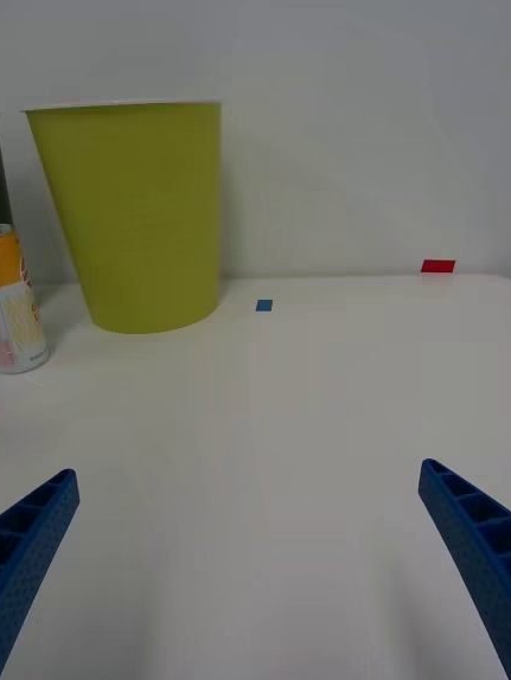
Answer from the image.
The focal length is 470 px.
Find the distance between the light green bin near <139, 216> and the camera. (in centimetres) About 44.6 cm from the camera.
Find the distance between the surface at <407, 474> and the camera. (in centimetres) About 30.5 cm from the camera.
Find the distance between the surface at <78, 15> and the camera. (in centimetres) About 52.2 cm from the camera.
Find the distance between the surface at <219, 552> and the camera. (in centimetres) About 25.5 cm from the camera.
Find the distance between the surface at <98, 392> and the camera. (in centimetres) About 40.7 cm from the camera.
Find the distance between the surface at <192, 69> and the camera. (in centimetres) About 54.4 cm from the camera.
